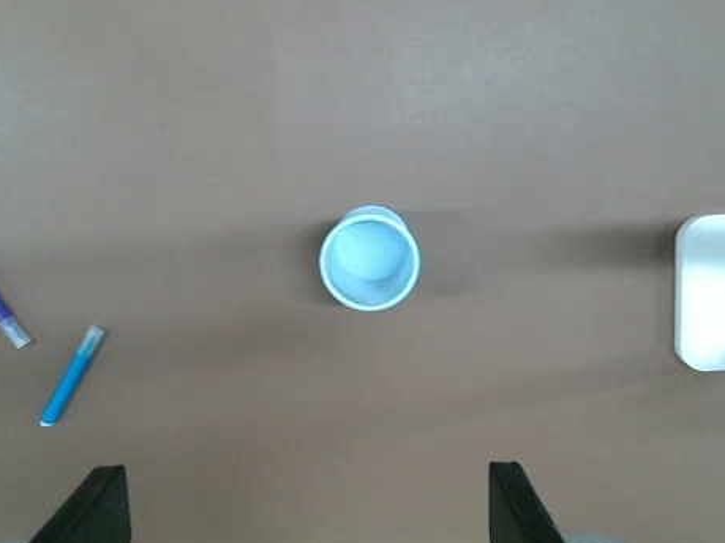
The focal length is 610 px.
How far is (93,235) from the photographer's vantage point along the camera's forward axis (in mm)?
648

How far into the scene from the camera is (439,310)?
25.90 inches

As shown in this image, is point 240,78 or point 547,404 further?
point 547,404

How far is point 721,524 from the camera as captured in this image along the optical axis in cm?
70.5

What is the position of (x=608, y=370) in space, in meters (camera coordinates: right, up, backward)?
(0.266, -0.107, -0.669)

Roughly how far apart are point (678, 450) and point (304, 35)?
1.977 feet

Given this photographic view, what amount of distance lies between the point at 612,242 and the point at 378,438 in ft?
1.080

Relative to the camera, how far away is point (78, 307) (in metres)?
0.666

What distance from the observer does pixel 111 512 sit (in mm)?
140

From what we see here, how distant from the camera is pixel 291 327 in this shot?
2.183ft

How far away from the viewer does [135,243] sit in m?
0.649

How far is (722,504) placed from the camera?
0.700 meters

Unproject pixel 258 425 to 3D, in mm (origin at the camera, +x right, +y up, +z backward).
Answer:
(-118, -173, -691)

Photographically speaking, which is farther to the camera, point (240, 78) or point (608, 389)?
point (608, 389)

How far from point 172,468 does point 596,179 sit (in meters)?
0.564

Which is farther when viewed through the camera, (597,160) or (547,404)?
(547,404)

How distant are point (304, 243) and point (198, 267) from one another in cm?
11.8

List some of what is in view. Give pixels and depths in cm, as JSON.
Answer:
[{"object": "blue cup", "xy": [370, 259], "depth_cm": 63.9}]
